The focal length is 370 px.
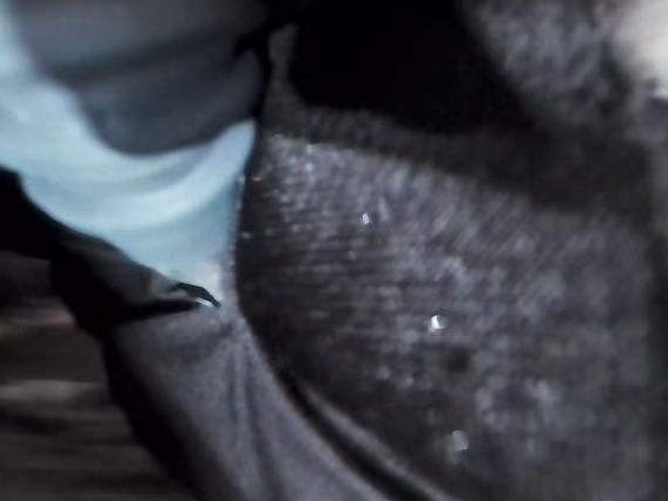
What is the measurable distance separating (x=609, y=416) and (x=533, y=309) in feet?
0.113

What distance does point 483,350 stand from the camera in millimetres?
118

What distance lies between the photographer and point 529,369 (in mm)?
116

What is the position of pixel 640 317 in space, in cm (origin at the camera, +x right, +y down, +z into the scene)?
(9.5, 2.1, 12.4)

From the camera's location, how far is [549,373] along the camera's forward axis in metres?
0.116

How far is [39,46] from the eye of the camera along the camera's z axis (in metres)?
0.077

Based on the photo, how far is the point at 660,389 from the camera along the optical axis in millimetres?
115

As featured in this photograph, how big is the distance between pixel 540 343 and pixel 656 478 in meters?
0.043

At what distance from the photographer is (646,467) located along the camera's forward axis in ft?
0.345

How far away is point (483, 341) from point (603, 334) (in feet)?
0.121

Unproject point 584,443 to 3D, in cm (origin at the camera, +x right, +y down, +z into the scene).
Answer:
(6.9, 5.4, 10.9)

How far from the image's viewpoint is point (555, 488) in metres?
0.104

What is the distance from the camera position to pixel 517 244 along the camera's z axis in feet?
0.424

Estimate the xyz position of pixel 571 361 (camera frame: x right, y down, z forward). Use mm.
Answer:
(71, 33, 118)

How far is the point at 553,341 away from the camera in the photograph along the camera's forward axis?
0.393 ft
